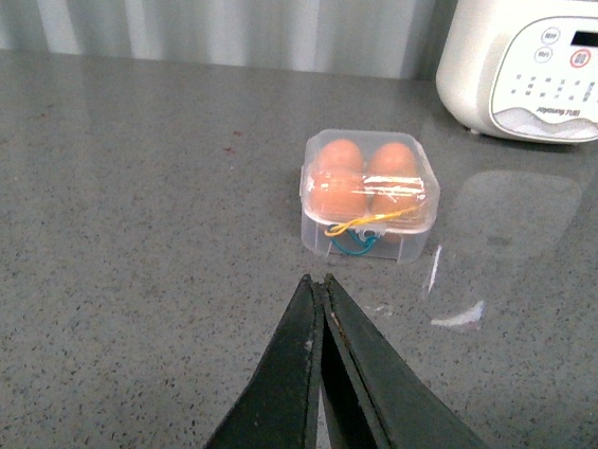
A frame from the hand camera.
The approach depth from the fingertips to the box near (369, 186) is about 0.19 meters.
Relative to the gripper, the box is on the right.
